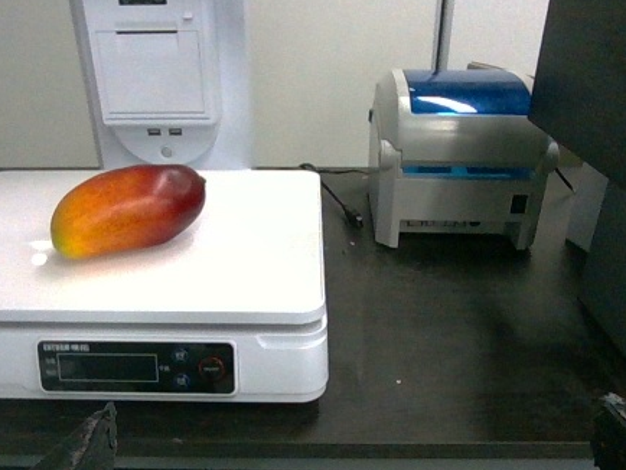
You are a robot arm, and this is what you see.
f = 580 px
1. the mango @ (136, 206), width
(in cm)
I'd put it at 5.9 centimeters.
2. Sanity check: how long is the mango @ (136, 206) really? (in cm)
Probably 11.2 centimeters.
3. So how far away from us is the scale @ (149, 332) in this picture? (in cm)
Looks like 38.0 centimeters.
4. distance from camera to the mango @ (136, 206)? (in cm)
About 41.9 centimeters from the camera.
